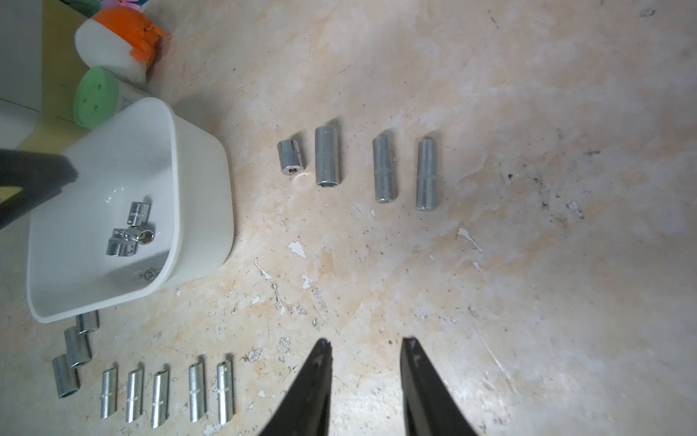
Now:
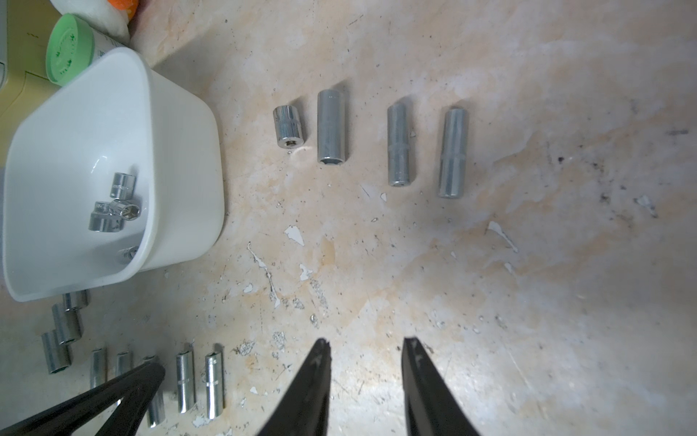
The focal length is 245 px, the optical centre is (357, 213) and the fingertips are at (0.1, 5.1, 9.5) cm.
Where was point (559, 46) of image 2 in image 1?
[503, 89]
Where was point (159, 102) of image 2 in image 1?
[182, 140]
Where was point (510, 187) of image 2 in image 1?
[473, 200]
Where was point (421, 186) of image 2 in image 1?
[403, 202]
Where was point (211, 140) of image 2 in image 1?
[221, 169]
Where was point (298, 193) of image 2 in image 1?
[300, 212]
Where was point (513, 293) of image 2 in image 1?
[481, 286]
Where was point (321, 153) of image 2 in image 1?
[319, 178]
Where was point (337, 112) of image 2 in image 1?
[331, 144]
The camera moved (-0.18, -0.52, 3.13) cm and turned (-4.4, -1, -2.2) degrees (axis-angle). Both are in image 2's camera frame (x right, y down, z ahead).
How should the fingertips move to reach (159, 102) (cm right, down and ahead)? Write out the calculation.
Same point in image 1: (182, 140)
Lens distortion: small
Without the rotation = (182, 140) rotated by (4.4, 1, 2.2) degrees = (187, 113)
Disparity in x = 187 − 159 = 28 px
Pixels from centre = 187 − 357 = -170 px
Depth = (focal length × move right − pixels from centre × move ahead) ÷ disparity = (245 × (-0.18) − (-170) × 3.13) ÷ 28 = (-44.1 − (-532.1)) ÷ 28 = 488 ÷ 28 = 17.4 cm
Right of the camera ≈ -14.2 cm
Down from the camera ≈ -7.4 cm
Offset = (right, down, depth) − fingertips = (-14.2, -7.4, 17.4) − (0.1, 5.1, 9.5) = (-14.3, -12.5, 7.9) cm
If I closed now, would that point be between the fingertips? no
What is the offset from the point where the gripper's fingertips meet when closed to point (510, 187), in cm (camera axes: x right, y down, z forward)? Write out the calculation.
Same point in image 1: (473, 200)
Lens distortion: small
Without the rotation = (473, 200) rotated by (4.4, 1, 2.2) degrees = (480, 185)
Disparity in x = 480 − 510 = -30 px
Pixels from centre = 480 − 357 = 123 px
Depth = (focal length × move right − pixels from centre × move ahead) ÷ disparity = (245 × (-0.18) − 123 × 3.13) ÷ (-30) = (-44.1 − 384.99) ÷ (-30) = -429.09 ÷ (-30) = 14.3 cm
Right of the camera = (x − centre x) × depth ÷ focal length = (510 − 357) × 14.3 ÷ 245 = 8.9 cm
Down from the camera = (y − centre y) × depth ÷ focal length = (187 − 213) × 14.3 ÷ 245 = -1.5 cm
Offset = (right, down, depth) − fingertips = (8.9, -1.5, 14.3) − (0.1, 5.1, 9.5) = (8.8, -6.6, 4.8) cm
If I closed now, would that point be between the fingertips? no
